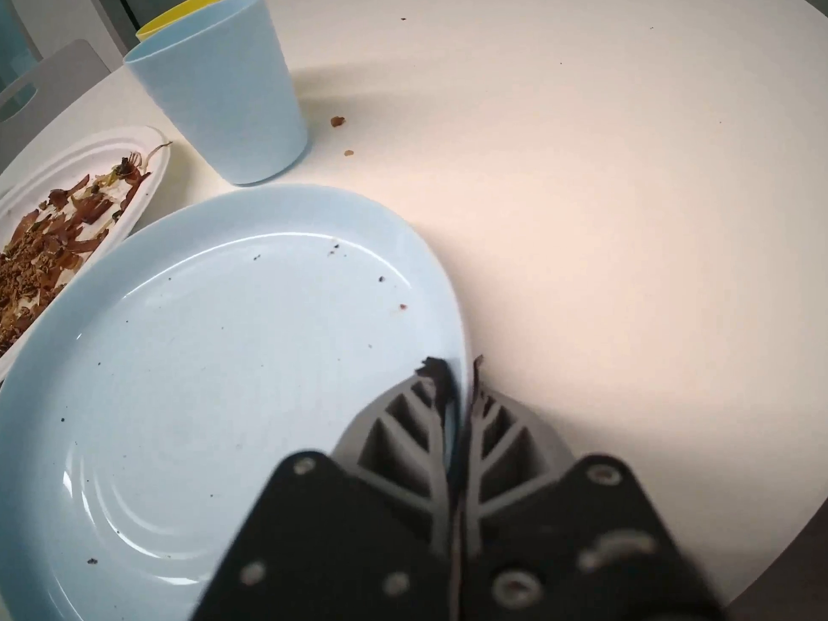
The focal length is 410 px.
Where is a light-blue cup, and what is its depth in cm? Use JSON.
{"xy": [214, 68], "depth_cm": 16.9}
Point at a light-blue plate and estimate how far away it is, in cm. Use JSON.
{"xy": [222, 347], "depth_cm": 15.1}
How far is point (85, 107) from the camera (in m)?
0.464
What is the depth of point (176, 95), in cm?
17.3
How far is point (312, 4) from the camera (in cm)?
48.7
